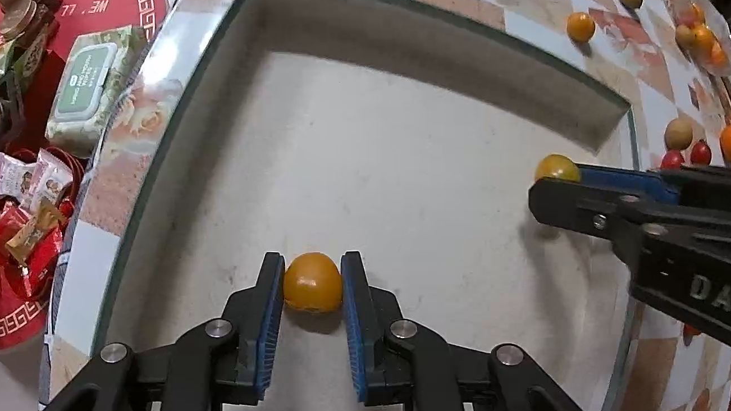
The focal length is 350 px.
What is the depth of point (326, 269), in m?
0.116
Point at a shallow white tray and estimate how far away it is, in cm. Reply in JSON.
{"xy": [424, 150], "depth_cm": 14.9}
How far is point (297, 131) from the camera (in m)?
0.151
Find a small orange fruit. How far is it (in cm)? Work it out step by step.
Pixel: (313, 283)
Endpoints: (313, 252), (313, 313)
Apparent size = 313 - 252 = 61 px
True size ≈ 2.1 cm
Depth = focal length * true size / apparent size = 350 * 2.1 / 61 = 12.0 cm
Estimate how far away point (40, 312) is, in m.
0.300
